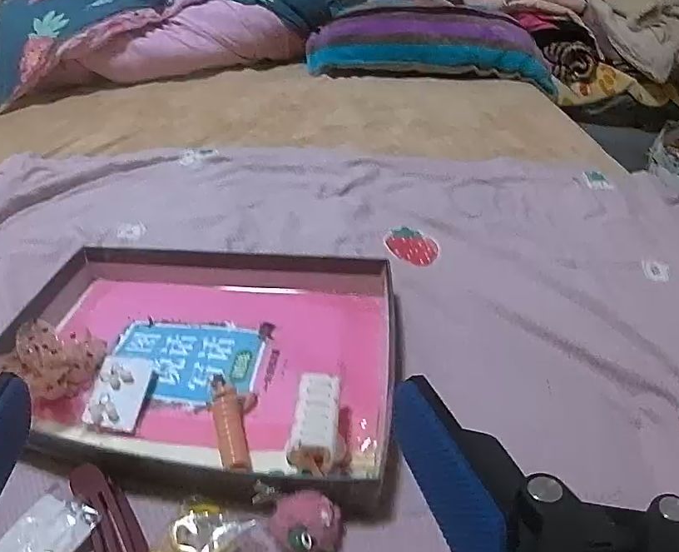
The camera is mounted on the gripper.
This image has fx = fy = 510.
> in the picture how much farther away the surface at column 51, row 540 is than the surface at column 449, row 487
(in cm) Answer in a sentence.
Depth-wise, the surface at column 51, row 540 exceeds the surface at column 449, row 487 by 14.3 cm.
> The surface at column 210, row 370 — depth? (in cm) Answer in a sentence.
The camera depth at the surface at column 210, row 370 is 37.8 cm.
> Tell me the distance from the camera to the surface at column 290, row 78. (in cm) Answer in a sentence.
From the lens, the surface at column 290, row 78 is about 116.8 cm away.
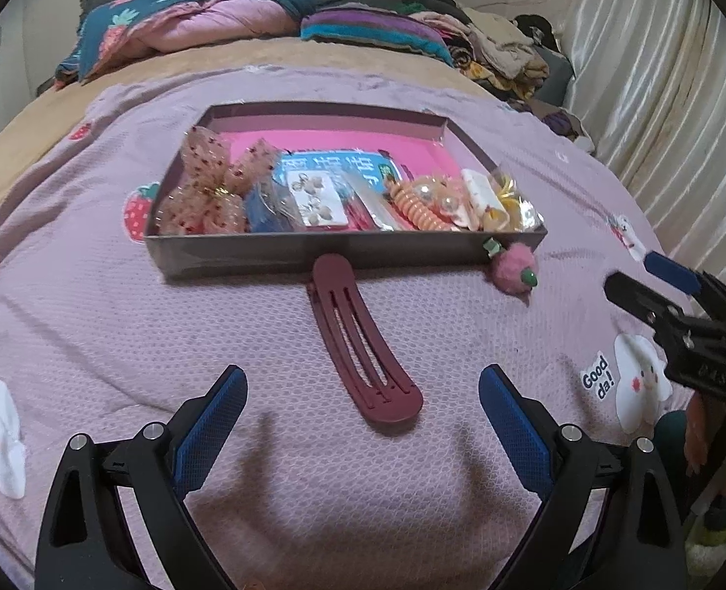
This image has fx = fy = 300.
> in the picture how much farther away the surface at column 360, row 86 is than the surface at column 131, row 424
(in cm) Answer in a sentence.
Depth-wise, the surface at column 360, row 86 exceeds the surface at column 131, row 424 by 33.1 cm.
> The surface at column 514, row 61 — depth? (in cm) Answer in a sentence.
The camera depth at the surface at column 514, row 61 is 113.3 cm.
> Tell me the distance from the camera to the surface at column 458, row 521. (in cm) Answer in a sentence.
From the lens, the surface at column 458, row 521 is about 12.0 cm away.
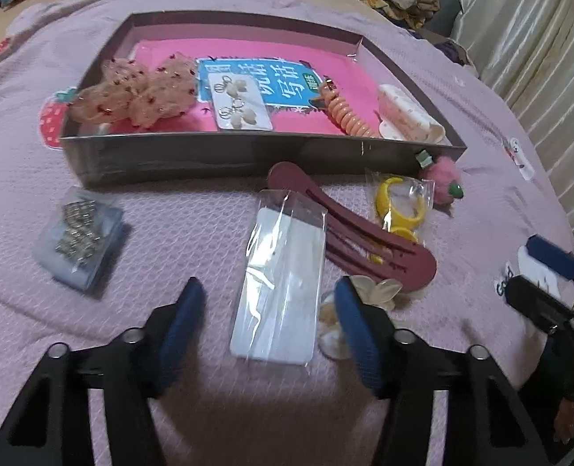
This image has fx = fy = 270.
> The surface at column 263, row 265 — depth? (in cm) Answer in a sentence.
The camera depth at the surface at column 263, row 265 is 12.2 cm.
> Tell me the distance from the camera to the surface at column 385, row 103. (in cm) Answer in a sentence.
From the lens, the surface at column 385, row 103 is about 21.9 cm away.
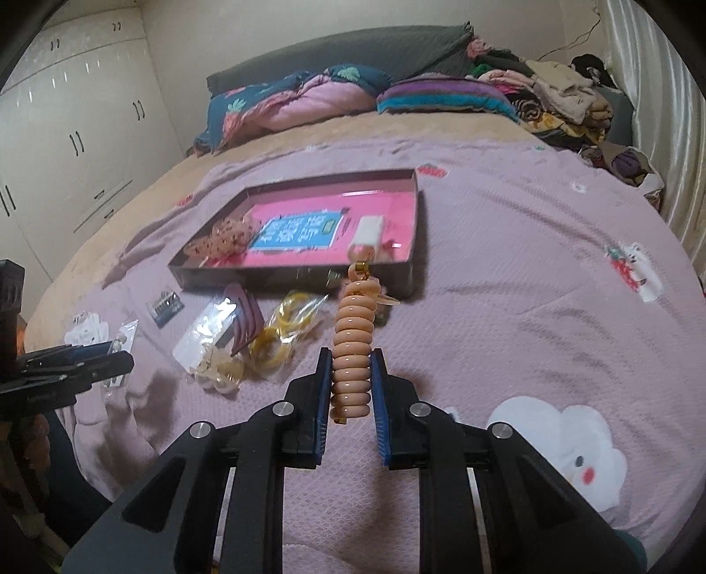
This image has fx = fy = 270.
> The surface at column 137, row 357 — depth? (in cm) Answer in a sentence.
The camera depth at the surface at column 137, row 357 is 23.6 cm.
> Tell me the distance from the camera to the surface at column 502, row 100. (in cm) Answer in a sentence.
From the lens, the surface at column 502, row 100 is about 82.9 cm away.
